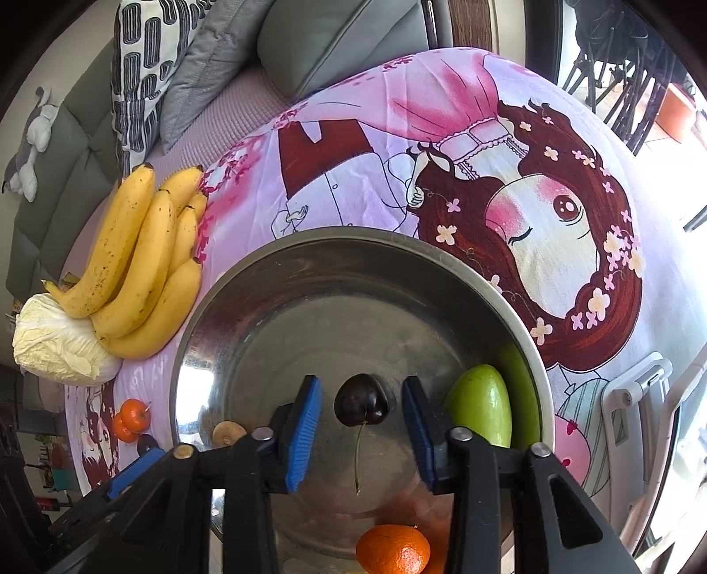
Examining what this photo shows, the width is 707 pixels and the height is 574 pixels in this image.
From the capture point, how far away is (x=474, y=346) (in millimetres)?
129

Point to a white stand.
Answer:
(641, 388)

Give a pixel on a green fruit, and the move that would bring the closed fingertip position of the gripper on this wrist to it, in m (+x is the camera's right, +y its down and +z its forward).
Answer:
(482, 404), offset (0.052, 0.003, -0.026)

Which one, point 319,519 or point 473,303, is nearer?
point 473,303

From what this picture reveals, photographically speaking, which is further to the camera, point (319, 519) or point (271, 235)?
point (271, 235)

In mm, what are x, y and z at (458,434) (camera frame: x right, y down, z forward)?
(32, 39, 76)

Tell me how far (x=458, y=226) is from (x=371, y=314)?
74 millimetres

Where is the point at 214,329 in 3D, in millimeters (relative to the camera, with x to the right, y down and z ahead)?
(-99, 13, 168)

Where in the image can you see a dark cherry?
(361, 400)

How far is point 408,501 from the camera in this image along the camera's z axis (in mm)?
129

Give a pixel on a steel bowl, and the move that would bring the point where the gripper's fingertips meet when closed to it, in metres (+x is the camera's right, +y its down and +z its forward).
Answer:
[353, 235], offset (-0.004, -0.076, 0.008)

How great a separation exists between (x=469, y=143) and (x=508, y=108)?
0.06m

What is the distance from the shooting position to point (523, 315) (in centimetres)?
12.6

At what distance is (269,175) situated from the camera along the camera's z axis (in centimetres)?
22.0

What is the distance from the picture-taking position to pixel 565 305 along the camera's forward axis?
0.386 feet

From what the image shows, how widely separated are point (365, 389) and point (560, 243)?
140 mm

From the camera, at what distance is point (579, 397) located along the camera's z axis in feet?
0.35

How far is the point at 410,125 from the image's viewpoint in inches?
7.14

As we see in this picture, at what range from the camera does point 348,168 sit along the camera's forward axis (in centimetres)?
19.1

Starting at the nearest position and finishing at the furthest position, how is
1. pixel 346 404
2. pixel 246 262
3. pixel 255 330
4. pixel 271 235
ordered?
pixel 346 404, pixel 246 262, pixel 255 330, pixel 271 235

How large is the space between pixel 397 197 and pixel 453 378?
0.12 metres

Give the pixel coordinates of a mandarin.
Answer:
(393, 549)
